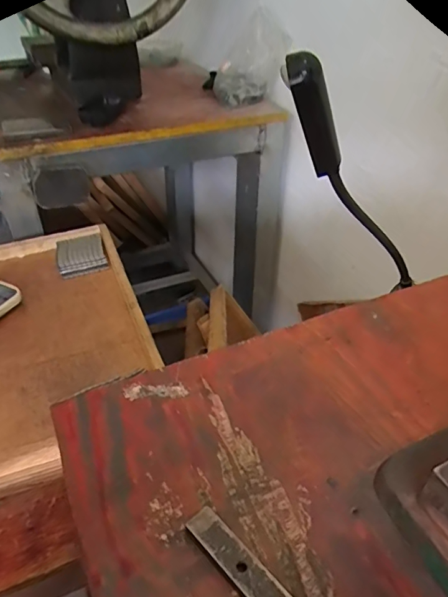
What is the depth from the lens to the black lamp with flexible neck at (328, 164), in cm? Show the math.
Edge pixels: (291, 53), (392, 291)
Real size parallel to the image plane ≈ 19.1 cm
Size in the image = √((392 − 291)² + (291 − 53)²) = 259 px
Focal length ≈ 460 px
Depth = focal length × real size / size in the image = 460 × 19.1 / 259 = 33.9 cm
